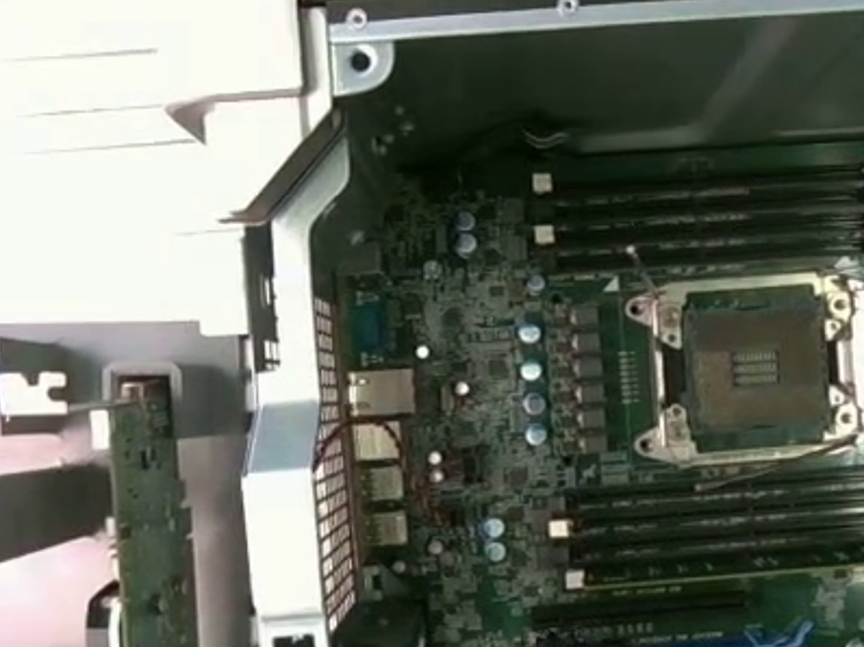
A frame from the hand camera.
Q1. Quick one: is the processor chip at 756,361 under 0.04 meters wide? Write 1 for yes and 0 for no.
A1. 0

